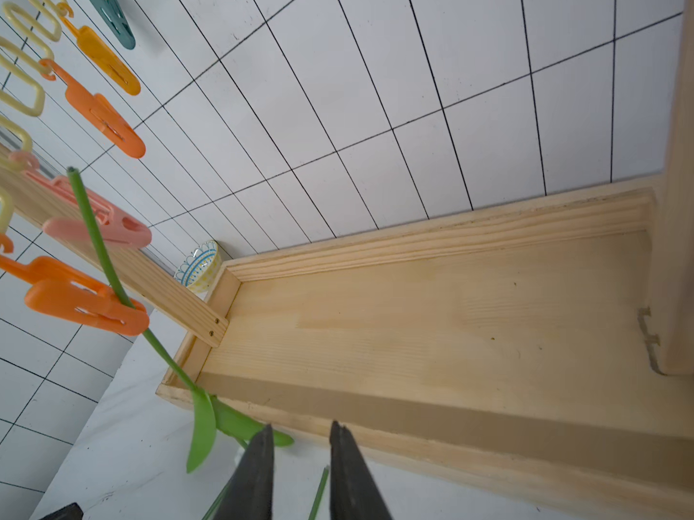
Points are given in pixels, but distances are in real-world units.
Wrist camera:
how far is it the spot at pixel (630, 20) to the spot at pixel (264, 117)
about 35.7 cm

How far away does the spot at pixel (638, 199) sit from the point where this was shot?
about 30.9 cm

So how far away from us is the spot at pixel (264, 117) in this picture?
about 42.2 cm

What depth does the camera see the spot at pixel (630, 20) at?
about 29.5 cm

